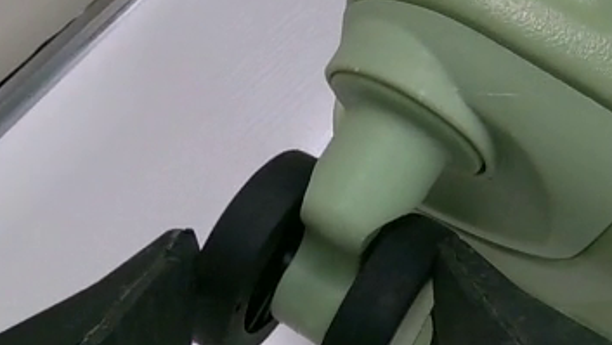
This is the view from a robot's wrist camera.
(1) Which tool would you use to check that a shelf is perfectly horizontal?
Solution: A spirit level
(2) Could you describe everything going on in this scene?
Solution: A pale green plastic object, which looks like the corner of a suitcase, fills the right side, with a twin-wheeled caster sticking out from it. Dark gripper fingers reach in from the bottom corners on either side of the wheels. Behind is a plain, pale surface with a greyish strip along the upper left.
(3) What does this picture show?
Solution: It shows a close-up of a twin-wheeled caster on a pale green plastic body, with dark gripper fingers on either side of it.
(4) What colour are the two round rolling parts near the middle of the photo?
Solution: Black
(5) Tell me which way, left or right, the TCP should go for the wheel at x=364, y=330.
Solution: Right
